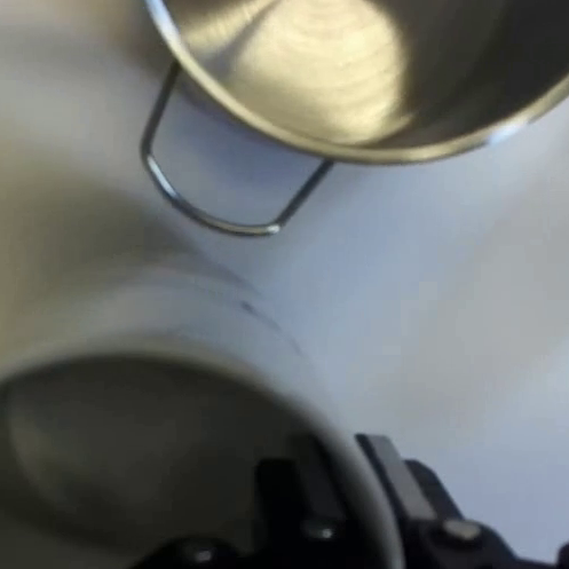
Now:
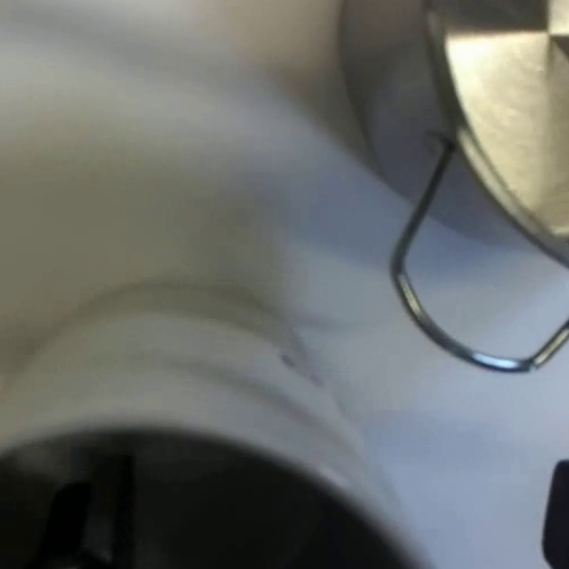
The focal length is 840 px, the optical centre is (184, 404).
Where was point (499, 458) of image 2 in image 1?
[336, 348]
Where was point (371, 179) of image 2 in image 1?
[197, 104]
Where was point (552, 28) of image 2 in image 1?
out of view
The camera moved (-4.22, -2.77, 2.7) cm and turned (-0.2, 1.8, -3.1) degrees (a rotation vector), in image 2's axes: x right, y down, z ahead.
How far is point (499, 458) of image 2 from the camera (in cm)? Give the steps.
Same point in image 1: (336, 348)
Lens distortion: small
Corrected for the turn = (336, 348) rotated by (0.2, -1.8, 3.1) degrees = (312, 353)
Disparity in x = 312 − 499 = -187 px
Pixels from centre = 312 − 184 = 128 px
Depth = (focal length × move right − pixels from centre × move ahead) / disparity = (840 × (-4.22) − 128 × 2.7) / (-187) = (-3544.8 − 345.6) / (-187) = -3890.4 / (-187) = 20.8 cm
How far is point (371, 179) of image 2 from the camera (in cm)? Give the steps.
Same point in image 1: (197, 104)
Lens distortion: small
Corrected for the turn = (197, 104) rotated by (0.2, -1.8, 3.1) degrees = (187, 101)
Disparity in x = 187 − 371 = -184 px
Pixels from centre = 187 − 184 = 3 px
Depth = (focal length × move right − pixels from centre × move ahead) / disparity = (840 × (-4.22) − 3 × 2.7) / (-184) = (-3544.8 − 8.1) / (-184) = -3552.9 / (-184) = 19.3 cm
